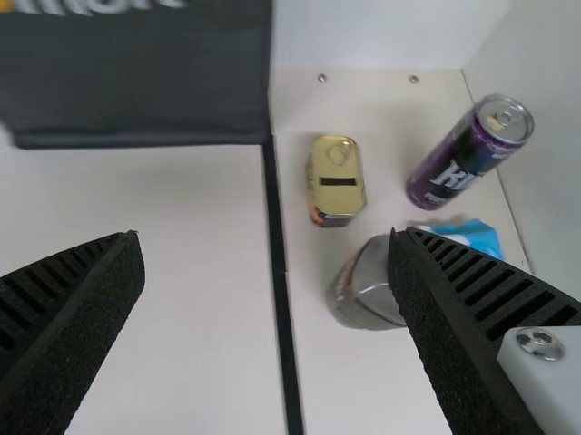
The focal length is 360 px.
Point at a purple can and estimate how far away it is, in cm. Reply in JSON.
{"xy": [497, 126], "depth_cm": 32.0}
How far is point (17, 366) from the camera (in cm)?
6.2
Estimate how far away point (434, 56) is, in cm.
52.9
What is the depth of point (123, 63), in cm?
31.7
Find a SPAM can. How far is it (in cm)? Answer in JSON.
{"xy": [336, 192], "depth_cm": 39.2}
